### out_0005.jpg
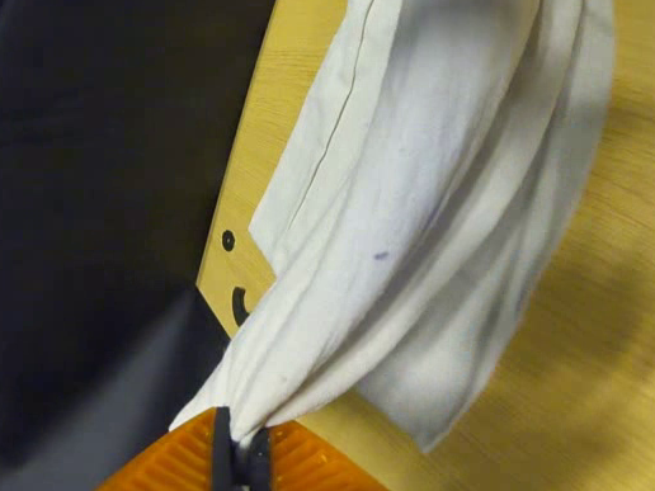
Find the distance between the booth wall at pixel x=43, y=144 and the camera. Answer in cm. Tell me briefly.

Looks like 24.3 centimetres.

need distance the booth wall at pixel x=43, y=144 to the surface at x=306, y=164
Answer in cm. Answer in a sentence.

They're about 20.8 centimetres apart.

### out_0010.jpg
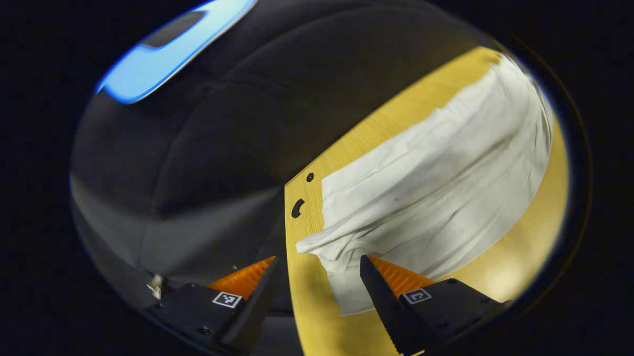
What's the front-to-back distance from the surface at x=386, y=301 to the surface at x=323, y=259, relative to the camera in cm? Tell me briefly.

by 12.8 centimetres

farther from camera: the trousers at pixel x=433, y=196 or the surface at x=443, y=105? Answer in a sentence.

The surface at x=443, y=105 is farther.

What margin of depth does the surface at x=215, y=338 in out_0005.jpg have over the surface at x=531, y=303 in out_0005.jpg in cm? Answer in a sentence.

The gap is 27.8 centimetres.

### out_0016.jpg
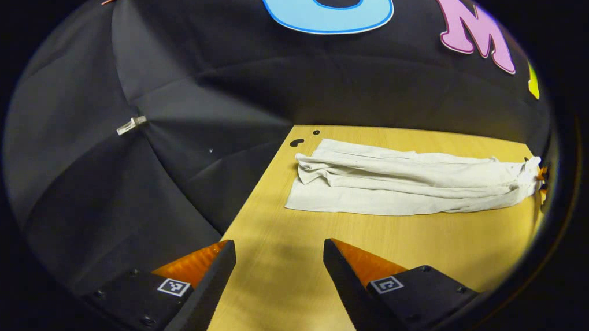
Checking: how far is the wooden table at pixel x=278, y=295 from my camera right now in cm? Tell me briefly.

Somewhere near 20.2 centimetres.

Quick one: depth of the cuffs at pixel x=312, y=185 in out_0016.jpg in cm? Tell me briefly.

Close to 38.3 centimetres.

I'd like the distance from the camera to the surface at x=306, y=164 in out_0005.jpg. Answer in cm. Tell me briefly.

Close to 31.1 centimetres.

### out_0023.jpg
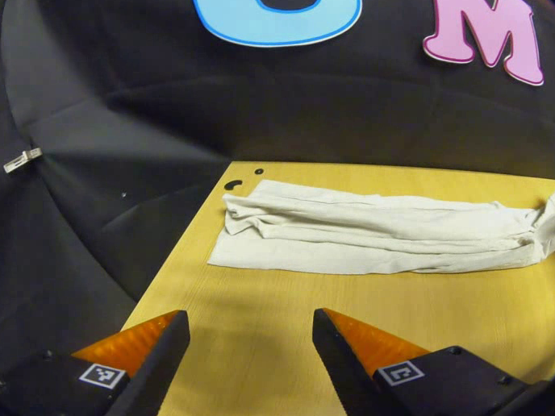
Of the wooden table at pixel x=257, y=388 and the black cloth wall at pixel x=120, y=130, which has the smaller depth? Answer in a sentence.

I'd say the wooden table.

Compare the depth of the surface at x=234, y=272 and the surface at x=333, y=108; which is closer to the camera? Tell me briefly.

The surface at x=234, y=272, I think.

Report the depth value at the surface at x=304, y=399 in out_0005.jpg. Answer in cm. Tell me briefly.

12.4 centimetres or so.

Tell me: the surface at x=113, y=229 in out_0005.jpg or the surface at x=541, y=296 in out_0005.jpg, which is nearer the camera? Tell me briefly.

Looks like the surface at x=541, y=296 in out_0005.jpg.

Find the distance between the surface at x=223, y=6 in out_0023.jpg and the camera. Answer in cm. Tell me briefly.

Maybe 30.3 centimetres.

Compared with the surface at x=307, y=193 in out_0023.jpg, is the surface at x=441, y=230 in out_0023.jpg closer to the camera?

yes

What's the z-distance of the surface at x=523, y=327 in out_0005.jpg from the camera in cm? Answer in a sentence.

It's roughly 18.2 centimetres from the lens.

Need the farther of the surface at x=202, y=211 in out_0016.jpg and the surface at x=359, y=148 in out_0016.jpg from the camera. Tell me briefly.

Probably the surface at x=202, y=211 in out_0016.jpg.

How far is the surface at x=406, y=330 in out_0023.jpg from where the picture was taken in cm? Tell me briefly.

27.4 centimetres.

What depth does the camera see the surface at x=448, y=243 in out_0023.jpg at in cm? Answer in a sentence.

The surface at x=448, y=243 in out_0023.jpg sits about 38.4 centimetres away.

